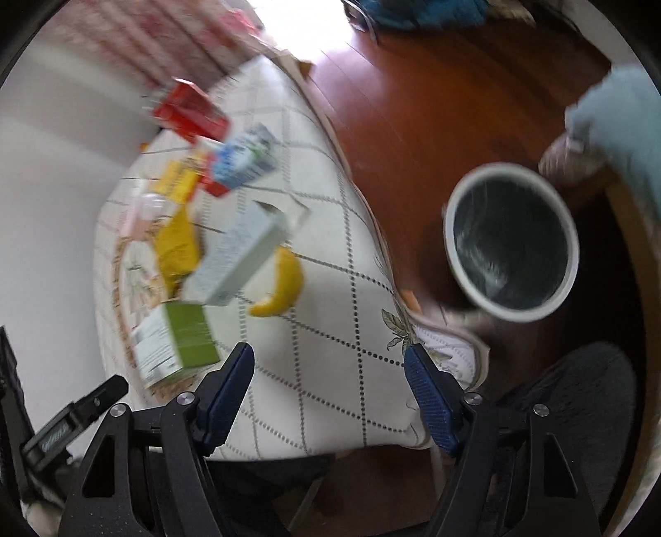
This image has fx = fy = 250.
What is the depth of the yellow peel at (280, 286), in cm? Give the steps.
Actual size ~ 5.4 cm
Edges: (267, 316), (295, 255)
Size in the image = sqrt((295 - 267)**2 + (316 - 255)**2) = 67 px
Depth = focal length * actual size / size in the image = 250 * 5.4 / 67 = 20.1 cm
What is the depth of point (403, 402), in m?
0.177
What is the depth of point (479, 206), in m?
0.398
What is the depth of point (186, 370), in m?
0.204
